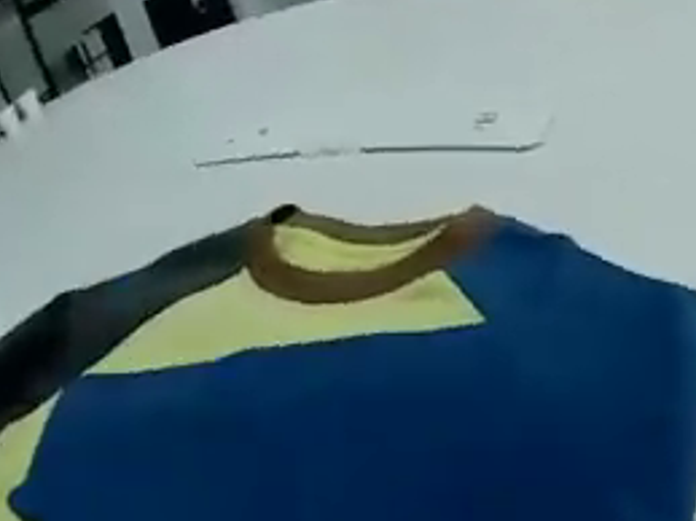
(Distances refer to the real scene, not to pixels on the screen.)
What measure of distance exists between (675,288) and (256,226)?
0.24 m

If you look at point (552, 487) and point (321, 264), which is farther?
point (321, 264)

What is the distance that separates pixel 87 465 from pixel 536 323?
0.21 metres

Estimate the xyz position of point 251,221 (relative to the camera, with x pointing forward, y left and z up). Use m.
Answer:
(0.348, 0.061, 0.025)

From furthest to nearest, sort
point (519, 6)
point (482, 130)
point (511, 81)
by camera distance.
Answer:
point (519, 6), point (511, 81), point (482, 130)

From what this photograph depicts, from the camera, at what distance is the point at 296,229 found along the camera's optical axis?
0.32m

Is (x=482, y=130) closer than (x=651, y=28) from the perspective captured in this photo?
Yes

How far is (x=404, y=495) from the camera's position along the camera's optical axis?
167 mm

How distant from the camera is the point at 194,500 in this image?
198mm

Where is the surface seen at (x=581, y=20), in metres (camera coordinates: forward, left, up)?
(0.519, -0.220, 0.262)

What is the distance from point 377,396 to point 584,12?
525 mm

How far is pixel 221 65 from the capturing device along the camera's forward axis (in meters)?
0.82

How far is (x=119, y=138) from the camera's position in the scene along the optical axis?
71.5 centimetres

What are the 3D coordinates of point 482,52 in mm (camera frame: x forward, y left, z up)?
(496, -112, 198)

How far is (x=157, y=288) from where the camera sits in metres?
0.33

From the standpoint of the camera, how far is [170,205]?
1.456 ft

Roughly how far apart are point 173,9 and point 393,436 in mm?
2718

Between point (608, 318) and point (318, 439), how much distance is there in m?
0.12

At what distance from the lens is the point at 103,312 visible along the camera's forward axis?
1.107 feet

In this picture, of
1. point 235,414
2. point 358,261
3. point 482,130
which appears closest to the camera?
point 235,414

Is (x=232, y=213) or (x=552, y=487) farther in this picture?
(x=232, y=213)

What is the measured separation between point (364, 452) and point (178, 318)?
0.15 metres

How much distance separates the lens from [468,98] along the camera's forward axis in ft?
1.35
